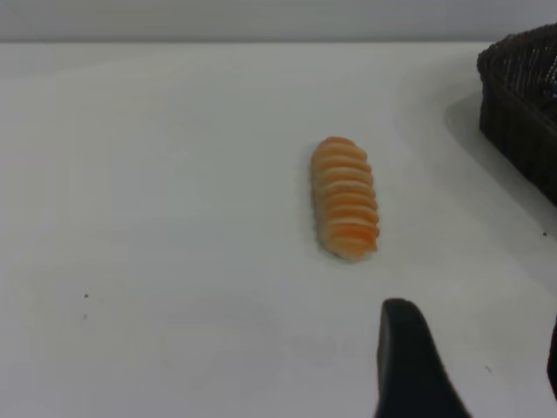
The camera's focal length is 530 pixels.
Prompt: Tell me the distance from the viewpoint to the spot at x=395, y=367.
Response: 0.097 m

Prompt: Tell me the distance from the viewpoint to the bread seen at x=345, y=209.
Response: 0.523 m

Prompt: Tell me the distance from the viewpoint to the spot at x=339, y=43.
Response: 0.746 m

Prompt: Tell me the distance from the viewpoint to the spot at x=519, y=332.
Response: 0.125 m

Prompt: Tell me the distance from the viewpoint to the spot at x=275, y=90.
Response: 0.675 m

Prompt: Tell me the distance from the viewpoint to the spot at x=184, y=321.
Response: 0.484 m

